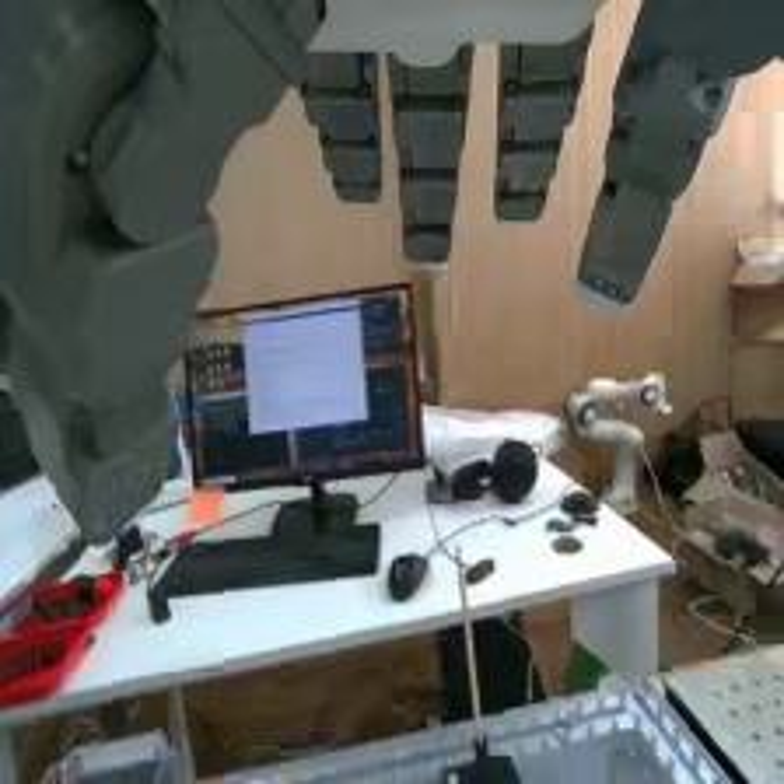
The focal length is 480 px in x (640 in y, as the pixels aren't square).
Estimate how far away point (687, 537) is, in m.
2.114
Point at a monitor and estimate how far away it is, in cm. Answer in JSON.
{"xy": [306, 390], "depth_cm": 111.3}
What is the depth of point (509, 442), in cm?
113.7
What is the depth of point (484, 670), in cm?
108.1
